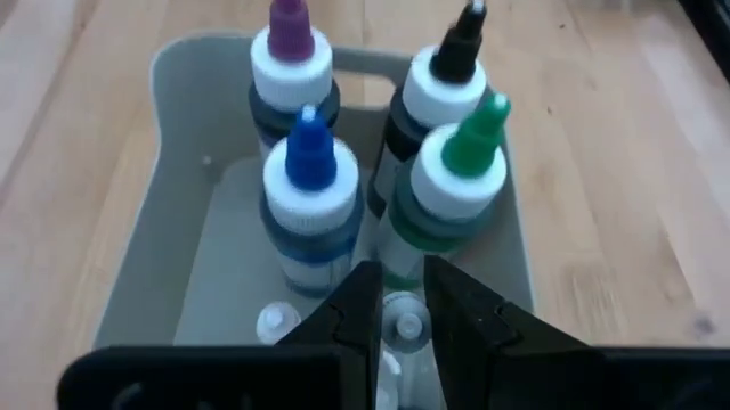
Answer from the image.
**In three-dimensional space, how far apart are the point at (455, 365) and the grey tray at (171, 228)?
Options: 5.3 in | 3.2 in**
5.3 in

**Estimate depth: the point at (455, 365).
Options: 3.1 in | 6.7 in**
3.1 in

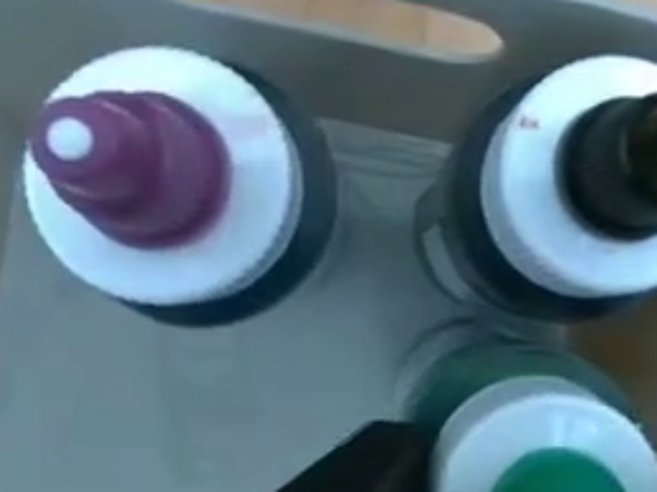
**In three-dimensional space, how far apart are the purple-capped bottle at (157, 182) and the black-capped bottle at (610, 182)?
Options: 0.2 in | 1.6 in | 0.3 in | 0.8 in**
1.6 in

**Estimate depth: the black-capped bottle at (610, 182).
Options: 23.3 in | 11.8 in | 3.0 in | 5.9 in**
3.0 in

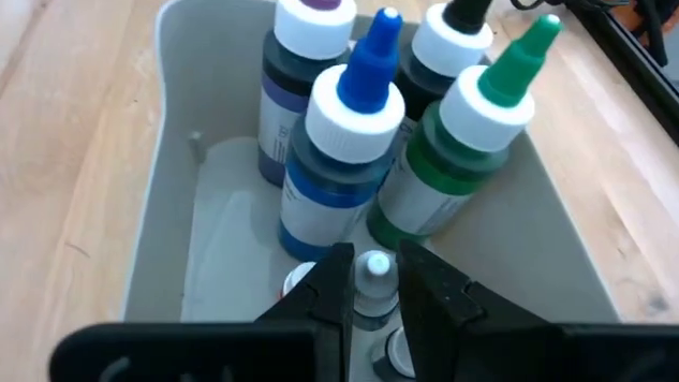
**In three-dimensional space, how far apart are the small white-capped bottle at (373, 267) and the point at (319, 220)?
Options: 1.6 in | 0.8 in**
1.6 in

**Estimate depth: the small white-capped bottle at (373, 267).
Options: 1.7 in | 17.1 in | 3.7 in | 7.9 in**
3.7 in

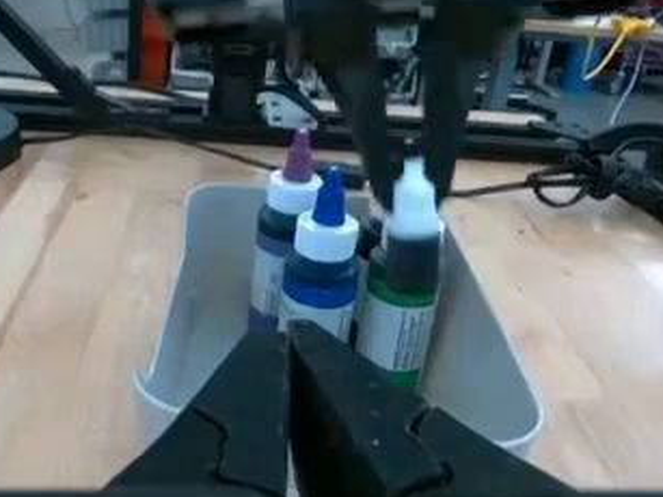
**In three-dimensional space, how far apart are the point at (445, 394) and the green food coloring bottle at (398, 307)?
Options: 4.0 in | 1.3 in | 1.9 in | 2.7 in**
1.9 in

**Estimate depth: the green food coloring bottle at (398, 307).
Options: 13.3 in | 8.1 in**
13.3 in

